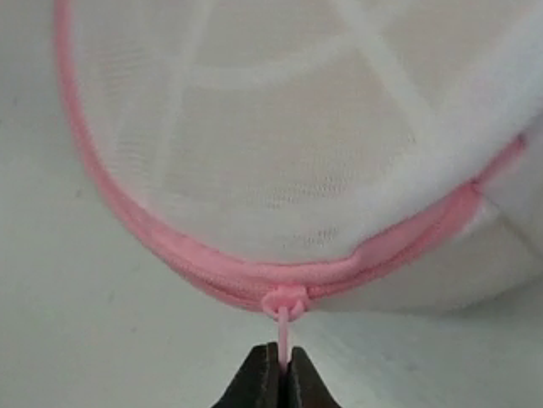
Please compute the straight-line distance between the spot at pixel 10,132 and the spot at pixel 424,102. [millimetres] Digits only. 359
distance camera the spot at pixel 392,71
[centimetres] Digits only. 13.6
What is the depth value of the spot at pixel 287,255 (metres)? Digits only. 0.136
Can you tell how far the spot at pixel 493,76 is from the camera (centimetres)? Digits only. 12.8
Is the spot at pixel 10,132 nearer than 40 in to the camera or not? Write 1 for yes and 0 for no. 1
